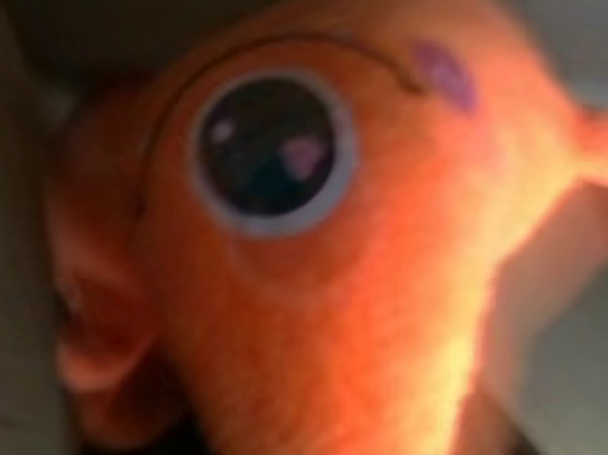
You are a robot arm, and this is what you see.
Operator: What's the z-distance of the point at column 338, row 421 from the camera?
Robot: The z-distance from the camera to the point at column 338, row 421 is 6.2 centimeters.
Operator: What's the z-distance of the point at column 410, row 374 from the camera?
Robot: The z-distance from the camera to the point at column 410, row 374 is 6.3 centimeters.
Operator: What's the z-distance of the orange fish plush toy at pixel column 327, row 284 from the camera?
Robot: The z-distance from the camera to the orange fish plush toy at pixel column 327, row 284 is 6.6 centimeters.
